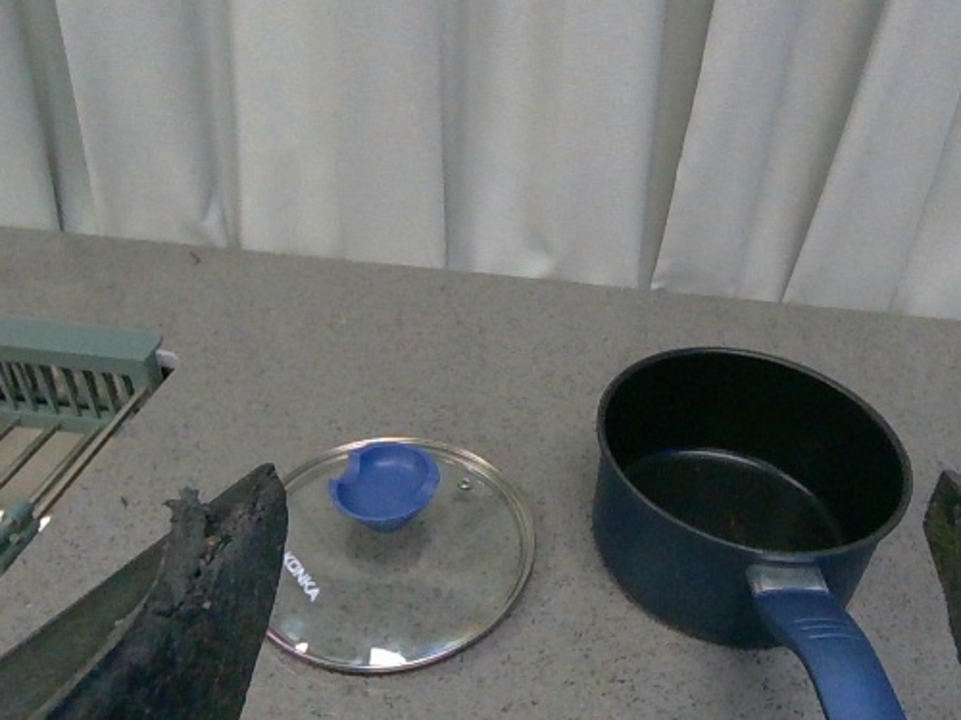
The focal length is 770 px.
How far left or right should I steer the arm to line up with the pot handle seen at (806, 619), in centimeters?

right: 10.4

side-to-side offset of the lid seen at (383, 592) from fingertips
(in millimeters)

left: 90

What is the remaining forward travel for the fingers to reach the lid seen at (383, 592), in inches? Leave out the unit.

8.6

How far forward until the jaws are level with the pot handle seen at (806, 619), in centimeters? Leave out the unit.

13.9

